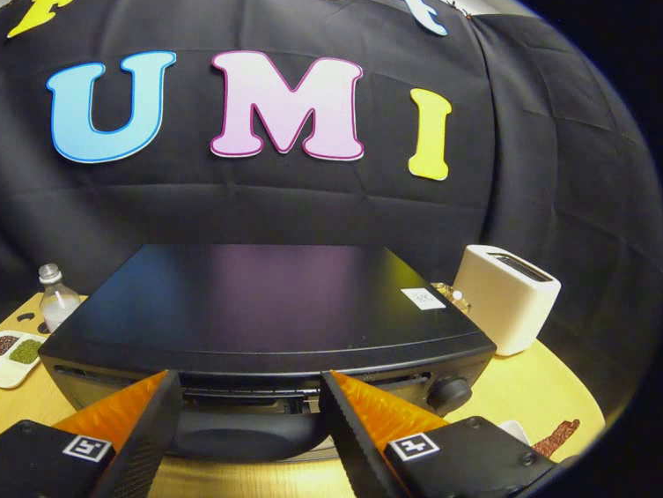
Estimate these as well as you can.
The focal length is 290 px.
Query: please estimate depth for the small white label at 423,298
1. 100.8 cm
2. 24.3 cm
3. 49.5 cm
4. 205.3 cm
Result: 2
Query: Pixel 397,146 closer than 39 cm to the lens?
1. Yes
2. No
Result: 2
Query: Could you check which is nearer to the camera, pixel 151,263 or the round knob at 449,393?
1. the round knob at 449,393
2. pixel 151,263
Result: 1
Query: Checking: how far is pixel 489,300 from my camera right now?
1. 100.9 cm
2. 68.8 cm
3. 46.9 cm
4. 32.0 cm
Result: 3
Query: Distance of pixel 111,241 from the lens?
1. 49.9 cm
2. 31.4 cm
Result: 1
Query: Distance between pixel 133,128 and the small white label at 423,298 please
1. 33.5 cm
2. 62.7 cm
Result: 2
